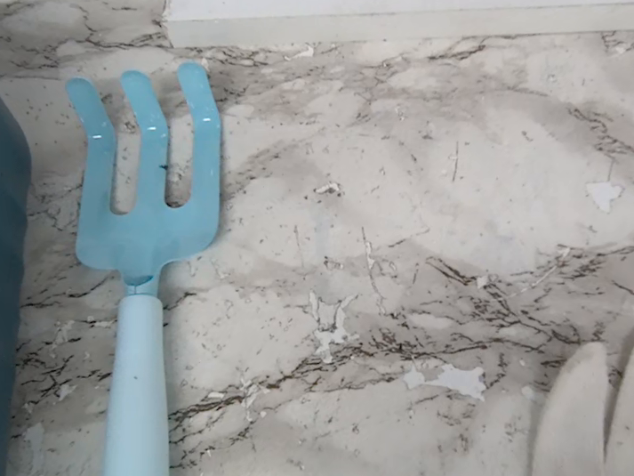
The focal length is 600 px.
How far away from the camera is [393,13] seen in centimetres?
30.8

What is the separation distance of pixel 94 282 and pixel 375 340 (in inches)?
5.07

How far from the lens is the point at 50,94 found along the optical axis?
326mm

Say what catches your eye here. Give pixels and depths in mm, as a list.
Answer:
- blue hand fork [140, 289]: 251 mm

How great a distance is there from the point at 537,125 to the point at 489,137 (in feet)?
0.079

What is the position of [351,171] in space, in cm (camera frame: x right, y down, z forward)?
(1.8, -2.8, 28.6)

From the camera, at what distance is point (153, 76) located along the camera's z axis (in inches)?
12.79

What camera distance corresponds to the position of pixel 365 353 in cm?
24.5

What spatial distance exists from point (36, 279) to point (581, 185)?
0.251m

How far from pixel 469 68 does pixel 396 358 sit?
14.7 centimetres

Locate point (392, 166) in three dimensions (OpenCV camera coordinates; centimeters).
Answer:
(3.7, -3.0, 28.5)

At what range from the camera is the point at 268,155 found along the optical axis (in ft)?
0.969

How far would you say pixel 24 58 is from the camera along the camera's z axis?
339mm

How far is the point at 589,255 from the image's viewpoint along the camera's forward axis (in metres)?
0.254

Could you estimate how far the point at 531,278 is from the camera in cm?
25.2

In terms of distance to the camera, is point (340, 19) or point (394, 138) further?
point (340, 19)

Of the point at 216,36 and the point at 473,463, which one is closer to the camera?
the point at 473,463
